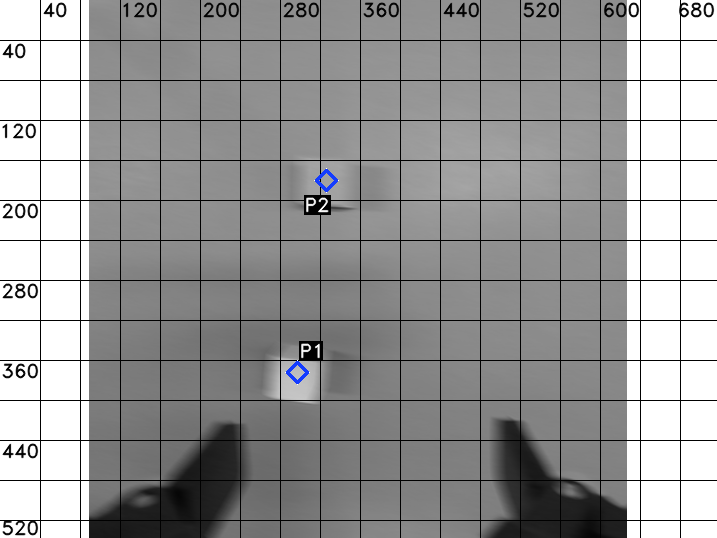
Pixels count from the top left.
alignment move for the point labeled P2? Move 77 millimetres to the left and 127 millimetres up.
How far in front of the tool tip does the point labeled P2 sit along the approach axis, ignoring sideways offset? Something like 402 millimetres.
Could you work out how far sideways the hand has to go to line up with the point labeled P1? For the point labeled P1: 121 millimetres to the left.
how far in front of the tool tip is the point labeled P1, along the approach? The point labeled P1: 409 millimetres.
